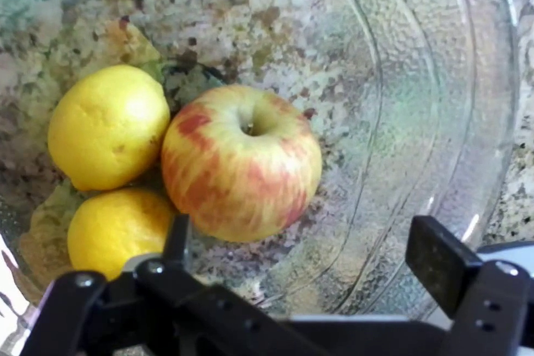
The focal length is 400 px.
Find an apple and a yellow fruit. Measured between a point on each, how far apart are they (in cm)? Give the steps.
Apple: at (239, 149), depth ≈ 17.8 cm
Yellow fruit: at (111, 116), depth ≈ 19.0 cm
Difference across the image ≈ 6.3 cm
Depth difference = 19.0 - 17.8 = 1.2 cm
Distance = sqrt(difference across the image^2 + depth difference^2) = sqrt(6.3^2 + 1.2^2) = 6.4 cm
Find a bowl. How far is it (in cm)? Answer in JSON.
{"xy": [395, 69], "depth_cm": 20.4}
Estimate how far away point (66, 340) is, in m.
0.09
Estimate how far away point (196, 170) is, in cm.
18.2
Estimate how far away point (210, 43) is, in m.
0.24
